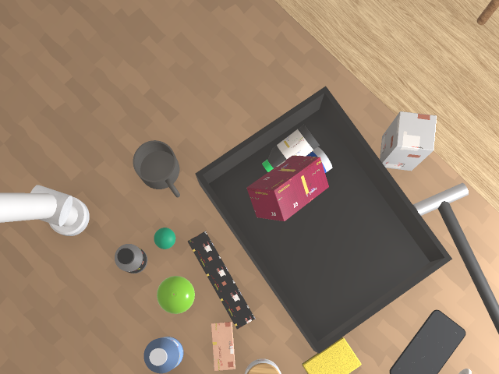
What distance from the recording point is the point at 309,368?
4.779ft

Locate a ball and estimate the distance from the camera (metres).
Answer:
(164, 238), 1.487 metres

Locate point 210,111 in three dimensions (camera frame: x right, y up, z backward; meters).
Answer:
(-0.079, 0.156, -1.574)

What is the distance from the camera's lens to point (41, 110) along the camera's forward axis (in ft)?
5.17

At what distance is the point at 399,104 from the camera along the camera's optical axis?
2325 millimetres

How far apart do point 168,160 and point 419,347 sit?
2.035ft

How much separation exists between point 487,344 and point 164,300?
2.084 feet

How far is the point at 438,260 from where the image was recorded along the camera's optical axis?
1427 mm

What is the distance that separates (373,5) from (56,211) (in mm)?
1401

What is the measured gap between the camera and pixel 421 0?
93.71 inches

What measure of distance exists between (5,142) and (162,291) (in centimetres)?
45.6

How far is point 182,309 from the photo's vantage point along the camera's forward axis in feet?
4.78

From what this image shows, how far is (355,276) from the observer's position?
4.963 ft

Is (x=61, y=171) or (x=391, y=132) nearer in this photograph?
(x=391, y=132)

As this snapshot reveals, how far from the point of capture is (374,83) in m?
2.33

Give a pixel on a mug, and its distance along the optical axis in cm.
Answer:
[157, 165], 155.1 cm

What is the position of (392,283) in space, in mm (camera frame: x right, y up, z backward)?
(283, -190, -1511)

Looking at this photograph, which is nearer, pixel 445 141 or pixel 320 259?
pixel 320 259
